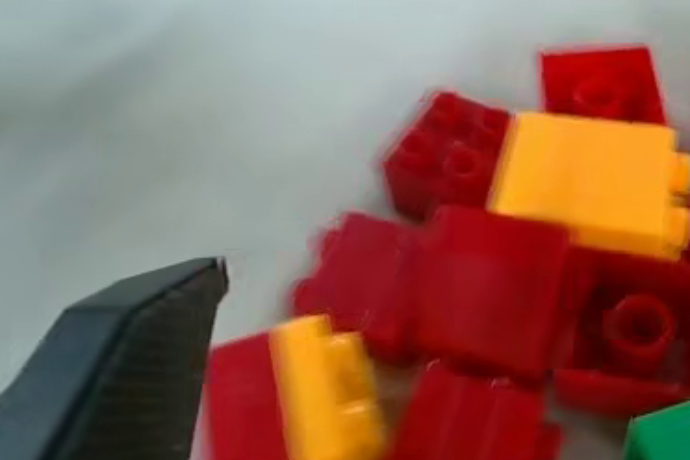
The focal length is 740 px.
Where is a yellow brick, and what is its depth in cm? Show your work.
Pixel: (613, 182)
Edges: (498, 168), (685, 195)
Apparent size = √((685 − 498)² + (195 − 168)²) = 189 px
Physical size ≈ 4.1 cm
Depth = focal length × physical size / apparent size = 740 × 4.1 / 189 = 16.1 cm
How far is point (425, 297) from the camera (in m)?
0.154
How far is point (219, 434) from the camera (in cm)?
13.5
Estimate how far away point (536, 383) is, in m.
0.147
